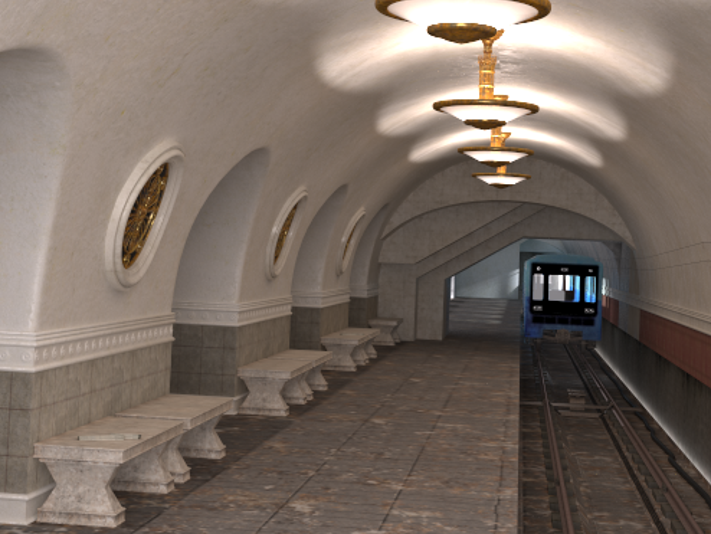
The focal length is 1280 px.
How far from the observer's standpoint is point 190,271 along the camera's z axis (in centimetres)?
1430

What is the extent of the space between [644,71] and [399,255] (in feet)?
51.9

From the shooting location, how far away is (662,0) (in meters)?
9.03

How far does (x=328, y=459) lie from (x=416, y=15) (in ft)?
17.5

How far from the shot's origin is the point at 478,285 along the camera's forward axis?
2523 inches

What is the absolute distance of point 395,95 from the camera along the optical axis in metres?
15.0

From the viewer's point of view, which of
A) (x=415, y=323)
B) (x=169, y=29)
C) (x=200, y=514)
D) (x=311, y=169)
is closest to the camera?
(x=169, y=29)

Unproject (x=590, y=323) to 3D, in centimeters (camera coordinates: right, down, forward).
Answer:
(666, 157, 3639)

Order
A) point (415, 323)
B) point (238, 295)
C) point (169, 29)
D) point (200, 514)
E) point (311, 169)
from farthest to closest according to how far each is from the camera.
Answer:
point (415, 323) > point (311, 169) > point (238, 295) > point (200, 514) > point (169, 29)

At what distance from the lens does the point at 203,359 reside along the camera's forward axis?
14278 millimetres

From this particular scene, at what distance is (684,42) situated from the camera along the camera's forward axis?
9.85 m

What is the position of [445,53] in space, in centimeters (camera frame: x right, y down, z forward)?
(94, -222, 1323)

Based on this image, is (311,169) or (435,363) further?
(435,363)

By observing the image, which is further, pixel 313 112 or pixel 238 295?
pixel 238 295

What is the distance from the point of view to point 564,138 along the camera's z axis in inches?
814

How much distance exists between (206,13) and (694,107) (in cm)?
536

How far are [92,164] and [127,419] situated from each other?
2199mm

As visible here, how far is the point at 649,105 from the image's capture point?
43.8ft

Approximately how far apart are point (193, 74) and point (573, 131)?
1098cm

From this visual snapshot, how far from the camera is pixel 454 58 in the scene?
44.6 ft

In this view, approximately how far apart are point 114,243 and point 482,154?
809cm

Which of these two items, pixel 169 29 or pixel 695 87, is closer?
pixel 169 29

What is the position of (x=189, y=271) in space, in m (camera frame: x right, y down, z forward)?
(-1.86, 0.05, 14.29)
